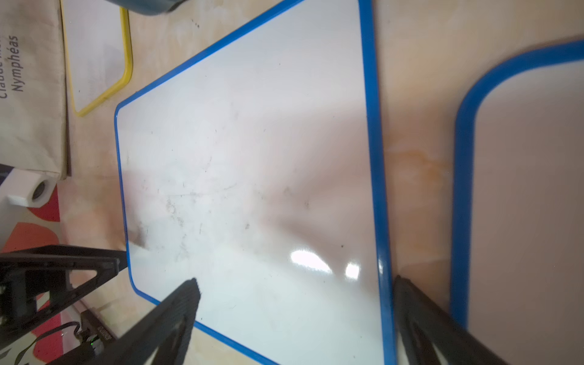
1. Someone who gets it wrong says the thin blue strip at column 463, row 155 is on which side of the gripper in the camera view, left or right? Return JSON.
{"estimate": "left"}
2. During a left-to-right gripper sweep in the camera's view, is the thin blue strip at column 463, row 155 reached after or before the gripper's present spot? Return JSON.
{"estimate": "after"}
